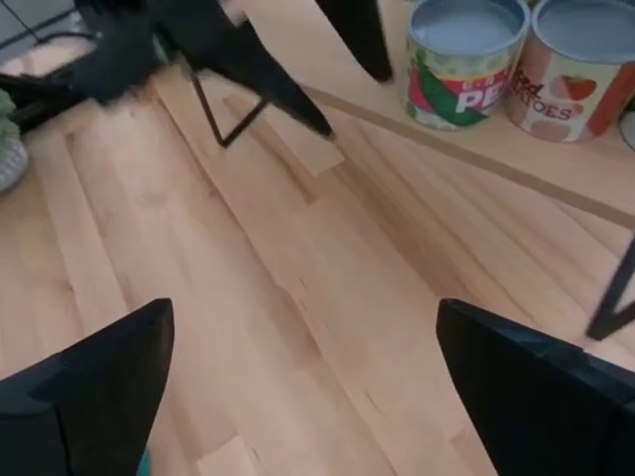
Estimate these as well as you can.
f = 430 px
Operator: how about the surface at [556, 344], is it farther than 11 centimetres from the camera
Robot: No
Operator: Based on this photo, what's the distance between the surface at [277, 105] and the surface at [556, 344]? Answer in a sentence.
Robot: The distance separating the surface at [277, 105] and the surface at [556, 344] is roughly 15.4 centimetres.
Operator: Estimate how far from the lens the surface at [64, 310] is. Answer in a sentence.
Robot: Judging by eye, the surface at [64, 310] is 41.6 centimetres from the camera.
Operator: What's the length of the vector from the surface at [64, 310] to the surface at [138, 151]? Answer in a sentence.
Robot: The distance separating the surface at [64, 310] and the surface at [138, 151] is roughly 21.0 centimetres.
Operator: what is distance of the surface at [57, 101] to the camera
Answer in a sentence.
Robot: From where the picture was taken, the surface at [57, 101] is about 55.0 centimetres away.
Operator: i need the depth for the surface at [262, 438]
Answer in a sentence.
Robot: The depth of the surface at [262, 438] is 34.3 centimetres.
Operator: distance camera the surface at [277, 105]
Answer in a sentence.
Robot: From the viewpoint of this photo, the surface at [277, 105] is 19.7 centimetres away.
